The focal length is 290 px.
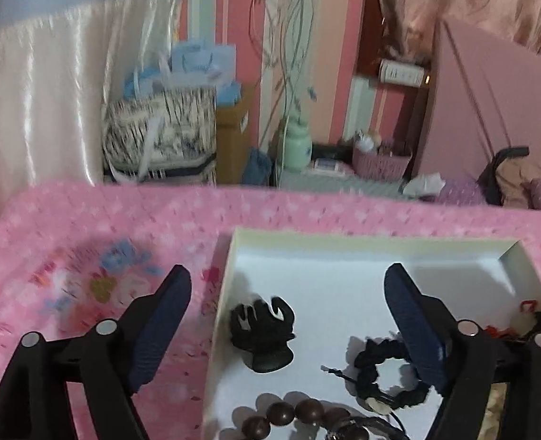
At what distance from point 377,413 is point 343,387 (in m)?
0.033

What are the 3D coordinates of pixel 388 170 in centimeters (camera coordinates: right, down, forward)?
(37.9, -15.6, 87.8)

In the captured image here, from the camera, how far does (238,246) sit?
26.2 centimetres

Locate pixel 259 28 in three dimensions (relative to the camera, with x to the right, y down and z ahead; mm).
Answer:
(-38, -556, 725)

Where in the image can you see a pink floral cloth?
(63, 251)

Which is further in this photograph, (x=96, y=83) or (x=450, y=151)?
(x=450, y=151)

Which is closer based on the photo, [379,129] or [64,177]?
[64,177]

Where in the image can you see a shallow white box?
(234, 270)

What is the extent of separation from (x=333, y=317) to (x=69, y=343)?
20.1cm

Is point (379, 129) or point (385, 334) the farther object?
point (379, 129)

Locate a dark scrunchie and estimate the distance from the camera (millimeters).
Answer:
(385, 370), 194 millimeters

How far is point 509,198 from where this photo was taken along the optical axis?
0.708m

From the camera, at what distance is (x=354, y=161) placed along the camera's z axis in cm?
91.3

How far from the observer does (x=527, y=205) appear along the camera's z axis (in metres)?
0.679

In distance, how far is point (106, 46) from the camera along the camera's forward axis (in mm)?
359

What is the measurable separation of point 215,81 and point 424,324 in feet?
2.432

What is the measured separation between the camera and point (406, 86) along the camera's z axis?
80.5 centimetres

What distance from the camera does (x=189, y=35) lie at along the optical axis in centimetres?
74.2

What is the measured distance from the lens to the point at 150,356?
76 mm

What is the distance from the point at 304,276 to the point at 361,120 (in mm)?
791
